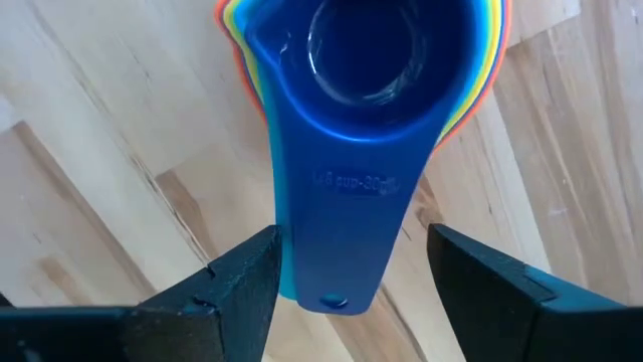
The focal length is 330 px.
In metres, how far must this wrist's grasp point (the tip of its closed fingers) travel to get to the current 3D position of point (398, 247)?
0.084

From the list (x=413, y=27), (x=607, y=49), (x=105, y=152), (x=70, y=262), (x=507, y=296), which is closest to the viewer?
(x=507, y=296)

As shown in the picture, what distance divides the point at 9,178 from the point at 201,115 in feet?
0.397

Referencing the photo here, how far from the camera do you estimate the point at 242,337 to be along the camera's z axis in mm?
69

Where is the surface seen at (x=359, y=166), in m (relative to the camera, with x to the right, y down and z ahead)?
(0.009, -0.005, 0.094)

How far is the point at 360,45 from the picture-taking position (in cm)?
9.1

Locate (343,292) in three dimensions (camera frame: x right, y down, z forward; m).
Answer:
(0.006, 0.042, 0.126)

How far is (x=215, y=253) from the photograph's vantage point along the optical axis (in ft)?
0.631

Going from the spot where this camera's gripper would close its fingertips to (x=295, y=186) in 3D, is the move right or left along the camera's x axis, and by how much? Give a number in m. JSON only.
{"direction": "left", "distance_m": 0.020}

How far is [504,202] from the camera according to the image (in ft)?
0.570

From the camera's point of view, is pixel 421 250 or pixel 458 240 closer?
pixel 458 240

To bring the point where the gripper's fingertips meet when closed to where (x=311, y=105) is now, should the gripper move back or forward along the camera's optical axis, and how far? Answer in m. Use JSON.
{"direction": "back", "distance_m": 0.018}

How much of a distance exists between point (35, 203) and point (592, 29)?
30.2 cm

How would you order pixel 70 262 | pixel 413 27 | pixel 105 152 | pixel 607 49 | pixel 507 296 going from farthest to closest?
pixel 70 262, pixel 105 152, pixel 607 49, pixel 413 27, pixel 507 296

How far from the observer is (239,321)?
2.63 inches

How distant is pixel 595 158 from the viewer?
164mm

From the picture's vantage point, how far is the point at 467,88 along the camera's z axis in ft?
0.294

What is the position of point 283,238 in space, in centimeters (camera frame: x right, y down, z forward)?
(-1.5, 1.9, 11.2)

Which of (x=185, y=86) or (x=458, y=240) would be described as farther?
(x=185, y=86)

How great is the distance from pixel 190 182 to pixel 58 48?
0.089 metres

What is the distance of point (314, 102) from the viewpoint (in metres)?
0.092

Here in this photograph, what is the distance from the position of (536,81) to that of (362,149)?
0.114 meters

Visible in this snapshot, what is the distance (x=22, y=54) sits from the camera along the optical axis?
15.9cm

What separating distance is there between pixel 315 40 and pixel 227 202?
0.116m

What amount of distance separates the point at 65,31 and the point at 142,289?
148mm

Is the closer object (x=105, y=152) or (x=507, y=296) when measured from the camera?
(x=507, y=296)

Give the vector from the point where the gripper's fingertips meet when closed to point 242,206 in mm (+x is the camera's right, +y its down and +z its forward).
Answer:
(-58, -5, 72)
